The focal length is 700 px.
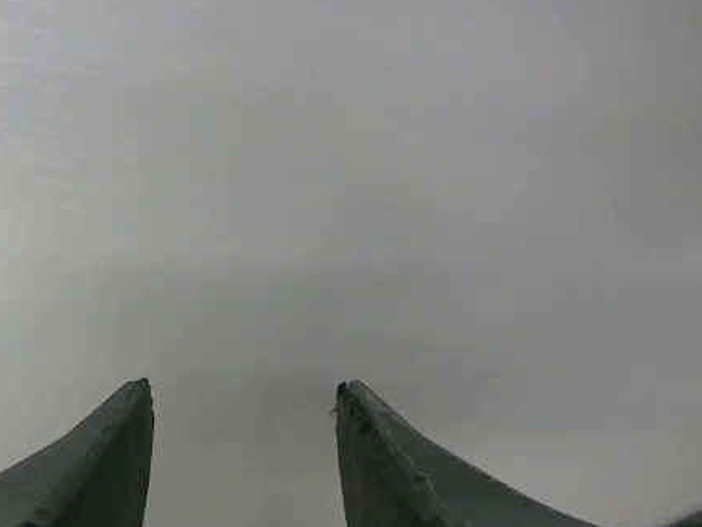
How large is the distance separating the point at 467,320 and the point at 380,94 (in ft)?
0.248

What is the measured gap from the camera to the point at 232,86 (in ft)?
0.593

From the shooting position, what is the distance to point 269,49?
0.599 ft

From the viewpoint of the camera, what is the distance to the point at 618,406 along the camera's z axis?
0.260 m

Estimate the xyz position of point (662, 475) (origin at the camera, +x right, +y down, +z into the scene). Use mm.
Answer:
(117, 81, 279)

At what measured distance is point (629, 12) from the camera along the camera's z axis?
0.729ft

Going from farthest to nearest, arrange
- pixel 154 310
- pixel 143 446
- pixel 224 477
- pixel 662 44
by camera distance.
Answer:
pixel 662 44, pixel 224 477, pixel 154 310, pixel 143 446

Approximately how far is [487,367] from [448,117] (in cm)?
8.1

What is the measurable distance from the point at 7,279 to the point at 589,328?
0.184 m

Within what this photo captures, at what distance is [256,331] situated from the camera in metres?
0.199

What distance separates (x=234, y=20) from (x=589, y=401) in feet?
0.571

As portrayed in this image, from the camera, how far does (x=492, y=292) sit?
0.228m

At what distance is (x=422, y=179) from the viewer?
0.684 ft

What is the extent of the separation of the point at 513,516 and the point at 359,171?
0.134 metres

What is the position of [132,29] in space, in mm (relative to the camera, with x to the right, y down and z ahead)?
(-53, -57, 168)

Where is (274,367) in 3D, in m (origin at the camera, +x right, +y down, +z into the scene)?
(-0.023, 0.031, 0.204)

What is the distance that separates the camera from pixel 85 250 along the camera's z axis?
0.574 ft

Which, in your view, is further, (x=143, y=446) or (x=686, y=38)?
(x=686, y=38)

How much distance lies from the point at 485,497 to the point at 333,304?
0.124 meters

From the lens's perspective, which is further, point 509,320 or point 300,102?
point 509,320

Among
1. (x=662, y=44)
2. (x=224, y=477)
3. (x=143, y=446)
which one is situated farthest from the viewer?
(x=662, y=44)

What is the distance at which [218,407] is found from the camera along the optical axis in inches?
7.87
